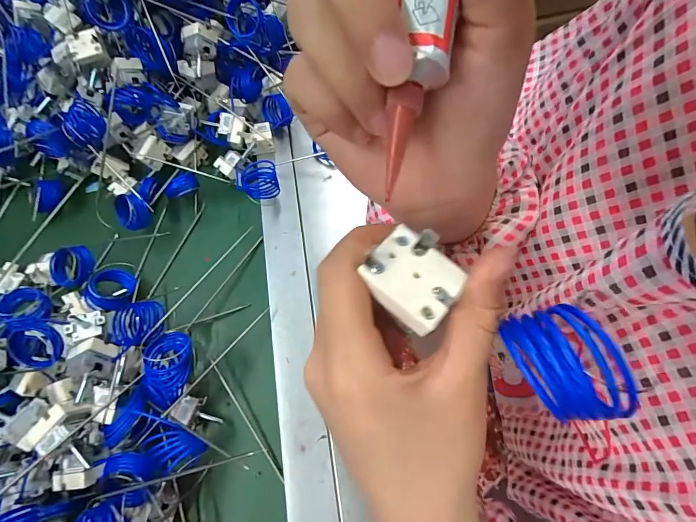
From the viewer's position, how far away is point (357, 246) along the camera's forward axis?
14.4cm

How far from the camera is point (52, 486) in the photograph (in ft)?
1.03

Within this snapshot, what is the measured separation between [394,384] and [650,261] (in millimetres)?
98

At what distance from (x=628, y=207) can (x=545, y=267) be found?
5.2cm

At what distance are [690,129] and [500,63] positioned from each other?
0.344ft

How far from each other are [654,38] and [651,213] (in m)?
0.08

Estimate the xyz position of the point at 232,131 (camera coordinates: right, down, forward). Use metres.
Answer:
(-0.146, -0.163, 0.459)

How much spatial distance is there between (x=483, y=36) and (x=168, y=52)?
449 millimetres

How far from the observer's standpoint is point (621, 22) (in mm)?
188

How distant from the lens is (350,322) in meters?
0.13

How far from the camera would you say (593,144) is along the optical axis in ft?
0.59

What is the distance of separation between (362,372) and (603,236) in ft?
0.48

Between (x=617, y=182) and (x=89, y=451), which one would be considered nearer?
(x=617, y=182)

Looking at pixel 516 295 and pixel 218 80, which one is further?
pixel 218 80

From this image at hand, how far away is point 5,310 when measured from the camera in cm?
36.0

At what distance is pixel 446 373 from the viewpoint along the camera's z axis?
137 millimetres

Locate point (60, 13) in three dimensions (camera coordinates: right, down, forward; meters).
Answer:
(-0.345, -0.297, 0.437)

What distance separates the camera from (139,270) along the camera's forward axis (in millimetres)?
430

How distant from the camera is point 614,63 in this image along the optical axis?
179mm

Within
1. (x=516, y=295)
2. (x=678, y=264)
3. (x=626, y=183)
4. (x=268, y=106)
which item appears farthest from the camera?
(x=268, y=106)

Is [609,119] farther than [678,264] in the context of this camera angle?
Yes

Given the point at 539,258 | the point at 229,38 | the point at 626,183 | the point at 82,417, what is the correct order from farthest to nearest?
the point at 229,38 → the point at 82,417 → the point at 539,258 → the point at 626,183

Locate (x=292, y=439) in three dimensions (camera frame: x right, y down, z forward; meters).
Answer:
(-0.056, 0.181, 0.368)
